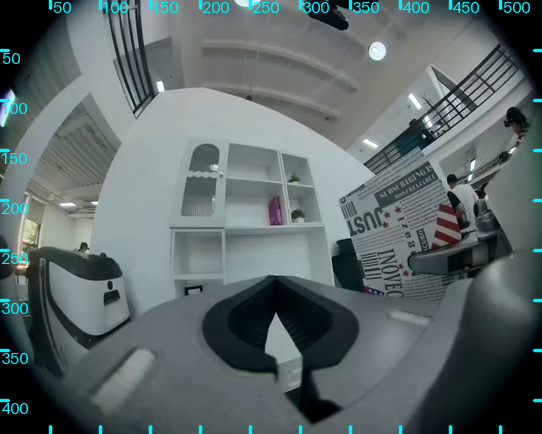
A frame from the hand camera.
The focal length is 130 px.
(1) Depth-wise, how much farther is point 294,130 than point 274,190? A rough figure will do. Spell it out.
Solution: sixty-two centimetres
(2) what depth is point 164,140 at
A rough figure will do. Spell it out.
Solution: ninety-seven centimetres
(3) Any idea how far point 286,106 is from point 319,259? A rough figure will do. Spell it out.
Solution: four hundred seventy-two centimetres
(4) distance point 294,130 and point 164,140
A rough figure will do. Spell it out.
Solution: one hundred sixty-two centimetres
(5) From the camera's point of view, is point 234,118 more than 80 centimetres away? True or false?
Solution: true
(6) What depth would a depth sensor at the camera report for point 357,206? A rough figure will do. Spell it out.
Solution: twenty-one centimetres
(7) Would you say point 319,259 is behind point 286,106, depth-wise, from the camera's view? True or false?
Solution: false
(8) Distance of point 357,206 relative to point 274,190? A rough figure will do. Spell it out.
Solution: eighty centimetres
